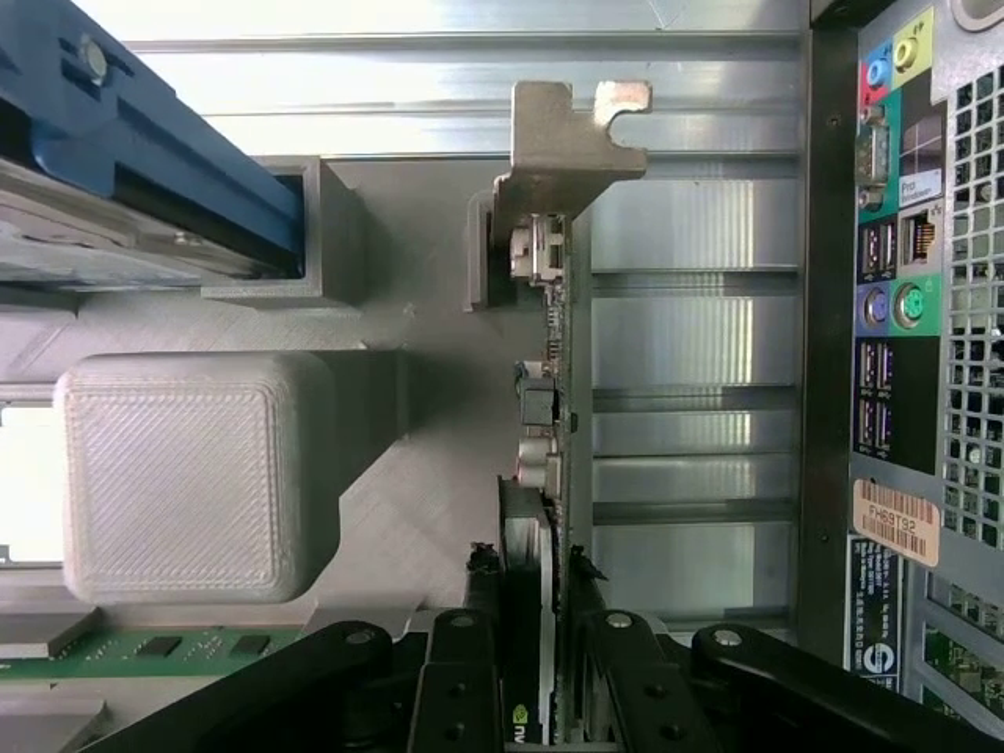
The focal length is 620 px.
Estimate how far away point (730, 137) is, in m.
0.207
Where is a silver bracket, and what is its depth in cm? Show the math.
Position in the image: (567, 157)
Opposite edges: (512, 166), (647, 166)
Size in the image = 647 - 512 = 135 px
Real size ≈ 2.2 cm
Depth = focal length × real size / size in the image = 620 × 2.2 / 135 = 10.1 cm
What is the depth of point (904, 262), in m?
0.171
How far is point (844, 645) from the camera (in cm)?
20.2
